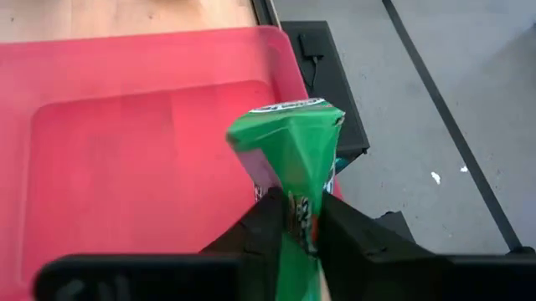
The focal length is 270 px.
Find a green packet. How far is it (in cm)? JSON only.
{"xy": [283, 136], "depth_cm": 9.0}
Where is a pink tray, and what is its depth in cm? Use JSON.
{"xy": [126, 181], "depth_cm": 24.5}
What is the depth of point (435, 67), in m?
1.591
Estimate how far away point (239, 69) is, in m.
0.287
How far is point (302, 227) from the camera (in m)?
0.092
